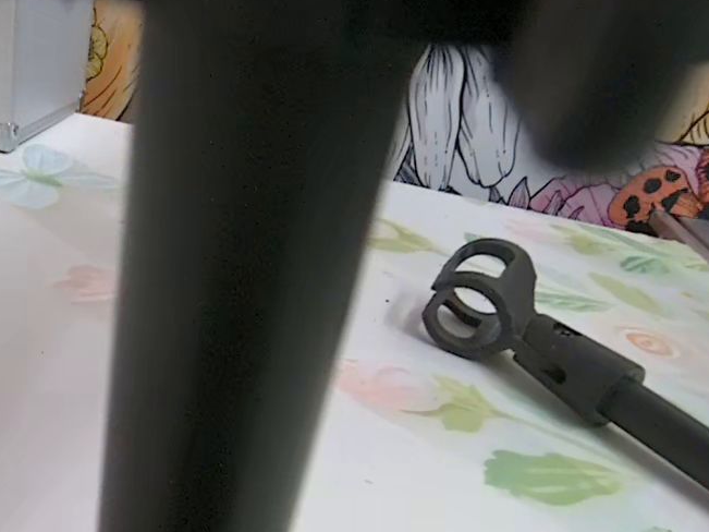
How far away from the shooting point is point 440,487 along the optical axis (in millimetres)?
245

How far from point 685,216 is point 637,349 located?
30.7cm

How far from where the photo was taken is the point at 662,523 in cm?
26.3

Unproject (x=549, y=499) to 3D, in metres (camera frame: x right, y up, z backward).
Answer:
(0.060, -0.072, -0.256)

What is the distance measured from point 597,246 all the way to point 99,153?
328 mm

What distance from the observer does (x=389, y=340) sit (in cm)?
33.5

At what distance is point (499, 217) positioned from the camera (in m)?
0.560

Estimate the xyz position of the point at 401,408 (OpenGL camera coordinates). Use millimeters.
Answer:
(15, -50, -285)

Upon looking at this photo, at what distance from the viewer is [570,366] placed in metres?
0.309

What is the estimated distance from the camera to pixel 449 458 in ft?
0.862

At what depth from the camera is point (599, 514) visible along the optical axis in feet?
0.846

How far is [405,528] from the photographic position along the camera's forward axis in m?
0.221

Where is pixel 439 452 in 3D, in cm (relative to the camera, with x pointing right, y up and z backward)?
(2.7, -6.1, -26.5)

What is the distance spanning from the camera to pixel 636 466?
0.966 feet

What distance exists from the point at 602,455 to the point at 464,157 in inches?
15.24
